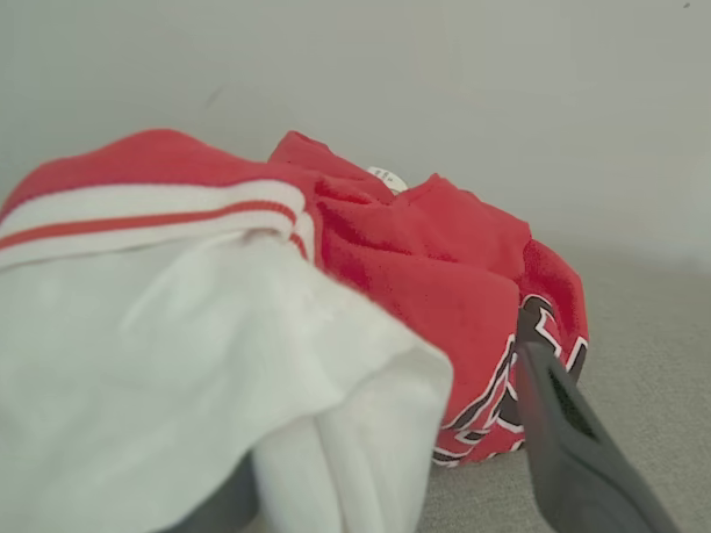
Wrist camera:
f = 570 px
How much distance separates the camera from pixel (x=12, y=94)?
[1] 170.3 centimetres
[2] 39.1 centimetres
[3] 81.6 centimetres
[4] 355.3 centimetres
2
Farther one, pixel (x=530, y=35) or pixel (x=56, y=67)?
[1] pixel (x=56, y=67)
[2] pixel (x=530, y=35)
2
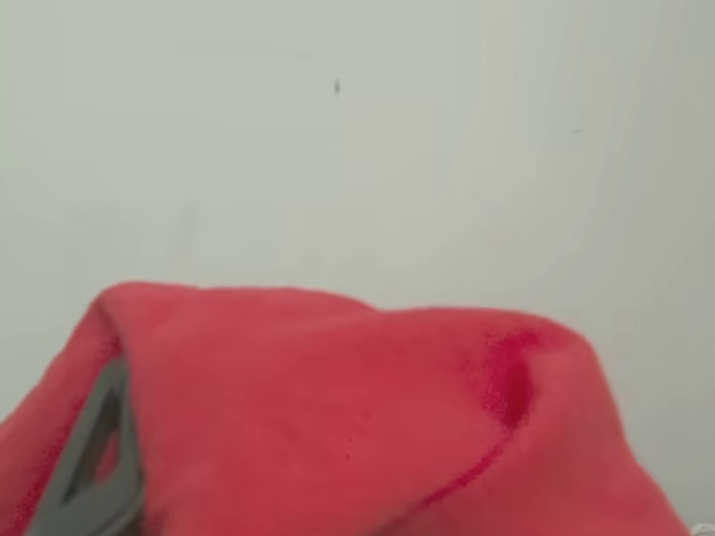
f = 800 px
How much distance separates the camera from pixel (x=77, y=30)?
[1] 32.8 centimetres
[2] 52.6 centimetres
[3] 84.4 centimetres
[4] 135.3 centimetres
2
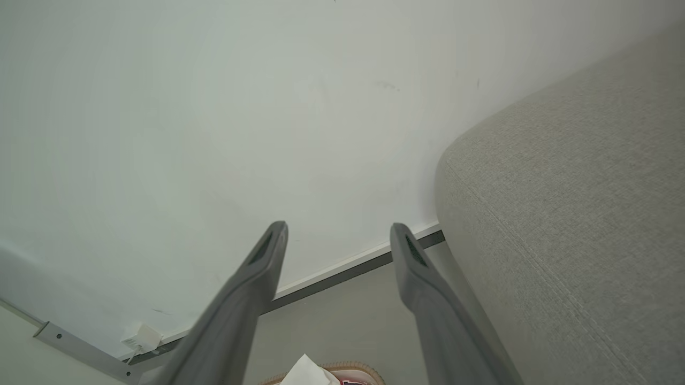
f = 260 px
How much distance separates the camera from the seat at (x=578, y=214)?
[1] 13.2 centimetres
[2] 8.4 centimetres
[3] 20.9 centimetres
3
